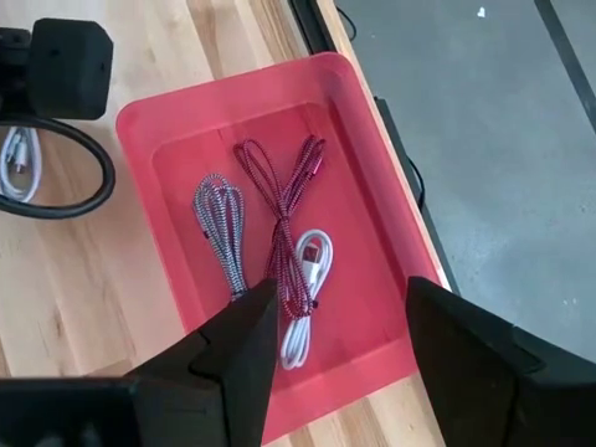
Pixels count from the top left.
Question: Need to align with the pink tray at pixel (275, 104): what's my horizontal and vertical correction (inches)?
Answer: 1.6 inches to the left and 1.1 inches up.

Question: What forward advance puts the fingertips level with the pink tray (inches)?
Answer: 11.4 inches.

